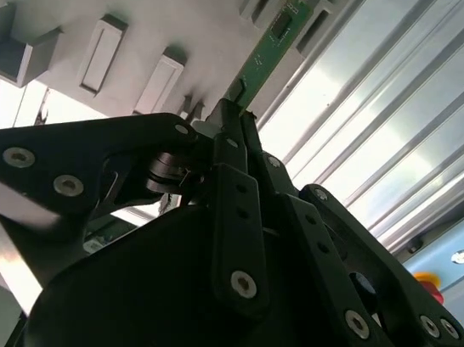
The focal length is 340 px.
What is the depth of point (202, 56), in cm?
24.3
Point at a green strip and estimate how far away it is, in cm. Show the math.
Pixel: (284, 29)
Edge pixels: (235, 101), (302, 2)
Size in pixels = sqrt((302 - 235)**2 + (101 - 2)**2) = 120 px
True size ~ 5.6 cm
Distance = focal length * true size / size in pixels = 340 * 5.6 / 120 = 15.9 cm
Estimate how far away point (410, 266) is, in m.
0.315
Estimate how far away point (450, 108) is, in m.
0.262
